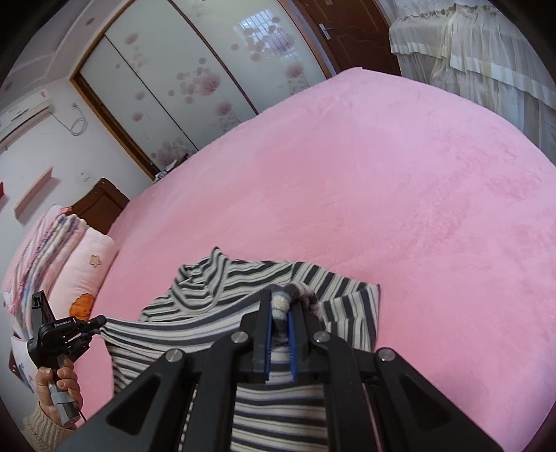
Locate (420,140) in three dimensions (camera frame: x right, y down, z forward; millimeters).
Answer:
(231, -163, 268)

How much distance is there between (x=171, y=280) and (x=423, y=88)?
0.797 meters

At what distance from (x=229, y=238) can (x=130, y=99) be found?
7.197ft

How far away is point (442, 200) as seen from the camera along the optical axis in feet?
0.633

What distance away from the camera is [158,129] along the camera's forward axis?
1658 mm

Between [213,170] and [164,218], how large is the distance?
0.260 m

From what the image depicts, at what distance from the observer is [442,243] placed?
16.8cm

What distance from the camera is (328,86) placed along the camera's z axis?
775 millimetres

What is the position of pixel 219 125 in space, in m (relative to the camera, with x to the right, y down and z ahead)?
(-0.560, -1.046, 1.689)

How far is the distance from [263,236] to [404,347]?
24.8 cm

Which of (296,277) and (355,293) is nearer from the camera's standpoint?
(355,293)

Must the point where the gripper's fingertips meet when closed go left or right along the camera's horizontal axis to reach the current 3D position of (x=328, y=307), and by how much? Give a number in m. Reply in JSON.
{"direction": "right", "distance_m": 0.045}

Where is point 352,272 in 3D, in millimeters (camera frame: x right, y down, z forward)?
(74, 34, 210)

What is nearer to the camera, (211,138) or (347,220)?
(347,220)

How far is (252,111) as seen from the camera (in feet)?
5.274

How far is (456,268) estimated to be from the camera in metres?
0.146

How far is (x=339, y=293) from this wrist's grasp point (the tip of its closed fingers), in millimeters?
88

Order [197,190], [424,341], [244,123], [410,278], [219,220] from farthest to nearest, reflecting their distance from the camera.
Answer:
[244,123] → [197,190] → [219,220] → [410,278] → [424,341]

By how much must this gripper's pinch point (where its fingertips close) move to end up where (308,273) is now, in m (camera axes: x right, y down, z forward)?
(0.029, 0.000, 0.101)

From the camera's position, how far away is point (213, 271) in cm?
31.0

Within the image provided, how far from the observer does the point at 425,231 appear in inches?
7.36

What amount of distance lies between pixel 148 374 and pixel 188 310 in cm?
26.6

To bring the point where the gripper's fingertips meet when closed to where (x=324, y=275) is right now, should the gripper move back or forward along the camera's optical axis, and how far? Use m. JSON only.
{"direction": "forward", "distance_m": 0.090}

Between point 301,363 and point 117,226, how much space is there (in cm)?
171.3

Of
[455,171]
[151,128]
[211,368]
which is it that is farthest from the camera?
[151,128]

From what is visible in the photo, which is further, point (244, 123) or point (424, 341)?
point (244, 123)

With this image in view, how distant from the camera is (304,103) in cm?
74.7
